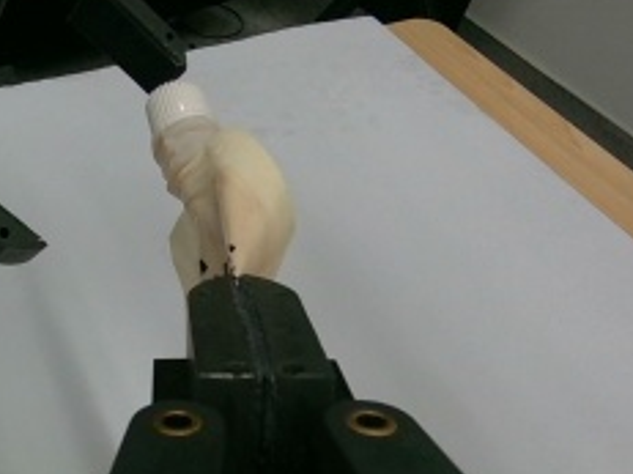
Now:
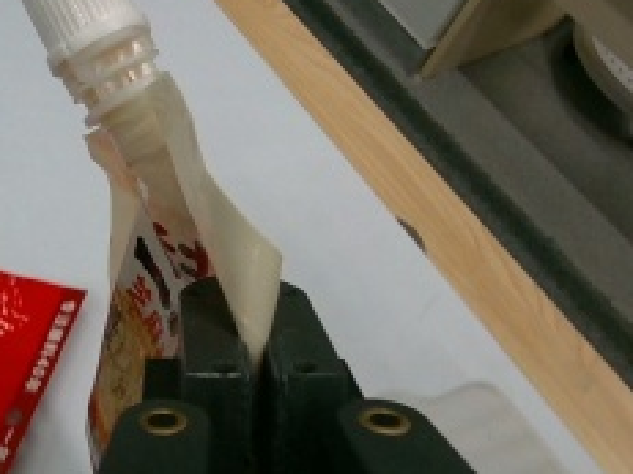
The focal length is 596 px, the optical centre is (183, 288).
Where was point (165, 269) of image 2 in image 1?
moved
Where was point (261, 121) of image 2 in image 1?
out of view
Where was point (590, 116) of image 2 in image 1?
out of view
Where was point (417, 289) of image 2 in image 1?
out of view
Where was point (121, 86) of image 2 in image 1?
moved
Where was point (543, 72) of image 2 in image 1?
out of view
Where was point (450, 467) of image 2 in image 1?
on the gripper
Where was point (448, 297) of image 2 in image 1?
out of view
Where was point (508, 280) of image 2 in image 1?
out of view
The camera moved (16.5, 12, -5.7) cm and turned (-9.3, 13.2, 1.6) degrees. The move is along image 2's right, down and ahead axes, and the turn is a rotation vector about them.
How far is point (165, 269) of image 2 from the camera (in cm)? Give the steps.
In image 1: it moved, so can't triangulate
Estimated depth ≈ 12.4 cm
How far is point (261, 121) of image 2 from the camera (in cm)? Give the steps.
In image 1: out of view, so can't triangulate
Estimated depth ≈ 44.0 cm
